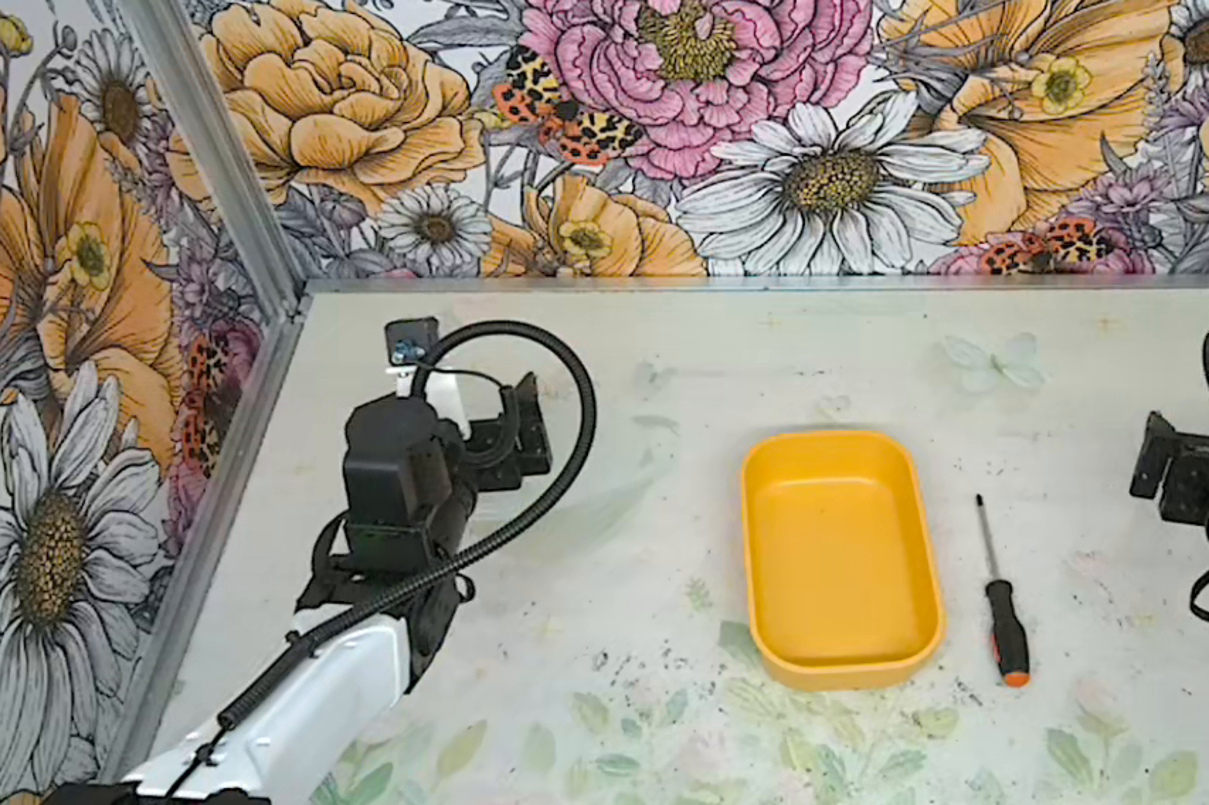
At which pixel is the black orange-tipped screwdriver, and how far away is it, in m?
(1012, 655), 0.924 m
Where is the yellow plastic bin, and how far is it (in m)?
(844, 588), 0.978 m
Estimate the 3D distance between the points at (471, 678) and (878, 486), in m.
0.414
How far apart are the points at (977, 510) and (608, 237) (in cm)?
51.9
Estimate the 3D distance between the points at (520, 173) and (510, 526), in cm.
62.3
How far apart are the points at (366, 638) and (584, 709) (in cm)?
35.4
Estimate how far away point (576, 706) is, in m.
0.918
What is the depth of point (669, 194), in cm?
118.8
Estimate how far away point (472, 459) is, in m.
0.741
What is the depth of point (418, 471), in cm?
66.8
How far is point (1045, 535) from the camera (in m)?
1.034
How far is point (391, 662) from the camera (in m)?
0.614
